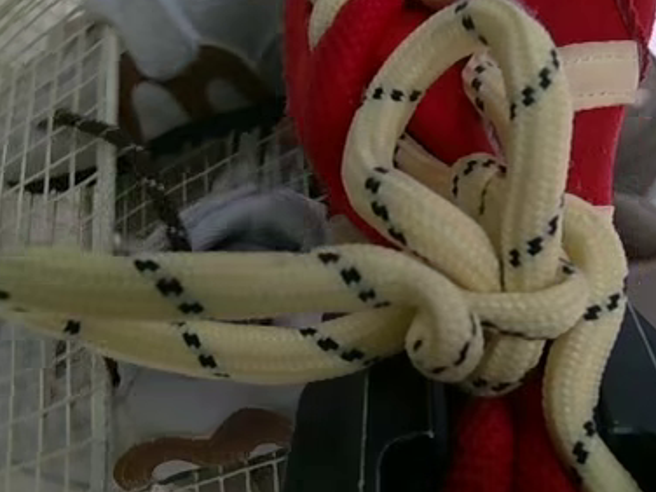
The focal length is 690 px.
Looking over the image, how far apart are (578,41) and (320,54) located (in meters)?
0.042

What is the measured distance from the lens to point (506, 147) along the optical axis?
0.059 meters

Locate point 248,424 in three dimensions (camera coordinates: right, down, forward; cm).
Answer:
(-1.9, 4.3, 16.6)

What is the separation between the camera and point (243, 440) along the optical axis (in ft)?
0.551

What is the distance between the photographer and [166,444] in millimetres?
173

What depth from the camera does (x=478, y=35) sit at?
2.41 inches

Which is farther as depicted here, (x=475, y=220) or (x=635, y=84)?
(x=635, y=84)

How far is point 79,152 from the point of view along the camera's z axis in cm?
24.0

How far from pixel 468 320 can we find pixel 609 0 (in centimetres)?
6.4

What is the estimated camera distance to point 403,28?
0.238ft

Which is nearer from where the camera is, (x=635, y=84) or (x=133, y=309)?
(x=133, y=309)

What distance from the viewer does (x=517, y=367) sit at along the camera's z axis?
5.9 cm

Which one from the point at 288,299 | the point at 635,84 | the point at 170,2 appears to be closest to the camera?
the point at 288,299

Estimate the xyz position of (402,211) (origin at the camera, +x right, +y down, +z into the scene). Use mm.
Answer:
(6, -3, 59)

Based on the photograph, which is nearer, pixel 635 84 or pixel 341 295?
pixel 341 295

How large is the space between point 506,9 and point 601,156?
0.040m

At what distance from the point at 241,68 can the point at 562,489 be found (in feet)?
0.596

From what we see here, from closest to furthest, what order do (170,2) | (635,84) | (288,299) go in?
(288,299) → (635,84) → (170,2)

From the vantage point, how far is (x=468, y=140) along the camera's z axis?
7.5cm

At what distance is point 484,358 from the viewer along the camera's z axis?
0.060m

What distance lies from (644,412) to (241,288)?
1.50 inches

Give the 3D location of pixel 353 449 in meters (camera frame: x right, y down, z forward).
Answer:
(0.002, 0.019, 0.062)

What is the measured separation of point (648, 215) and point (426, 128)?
0.095m
